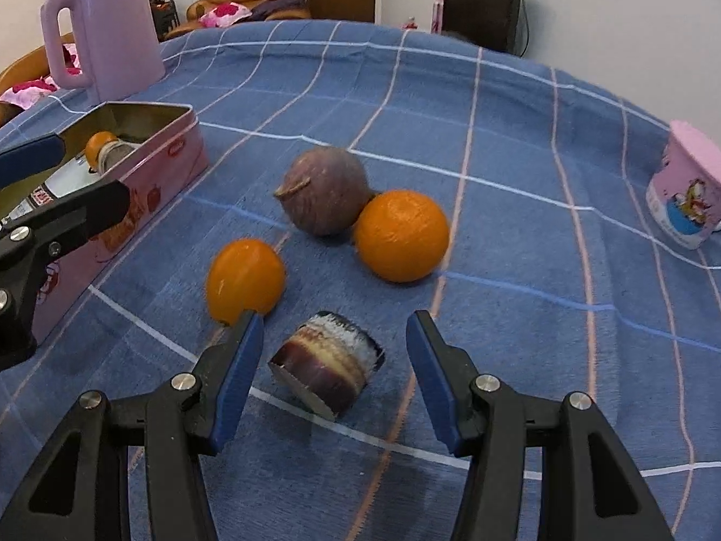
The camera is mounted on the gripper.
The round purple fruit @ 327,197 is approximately 42 millimeters in width.
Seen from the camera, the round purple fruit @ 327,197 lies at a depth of 156 millimeters.
